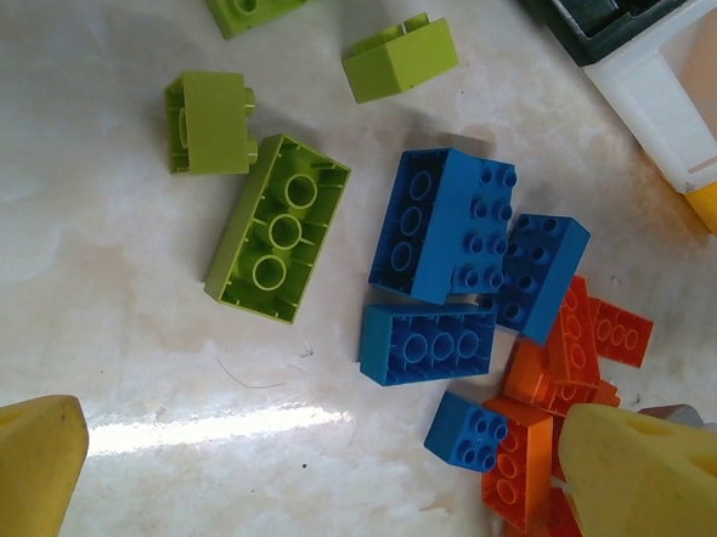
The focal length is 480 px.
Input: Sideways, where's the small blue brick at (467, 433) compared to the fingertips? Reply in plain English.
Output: Roughly 72 millimeters to the right.
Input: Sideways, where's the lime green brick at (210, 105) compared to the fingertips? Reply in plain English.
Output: Roughly 35 millimeters to the left.
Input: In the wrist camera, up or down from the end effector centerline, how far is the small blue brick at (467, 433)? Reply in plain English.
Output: Just 116 millimeters down.
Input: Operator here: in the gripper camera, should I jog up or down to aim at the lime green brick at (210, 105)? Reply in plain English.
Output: It has to go up to point at the lime green brick at (210, 105).
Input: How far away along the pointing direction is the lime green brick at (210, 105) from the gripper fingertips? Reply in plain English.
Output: About 82 millimeters, forward only.
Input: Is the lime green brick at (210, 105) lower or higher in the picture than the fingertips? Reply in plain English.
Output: In the picture, the lime green brick at (210, 105) appears higher than the fingertips.
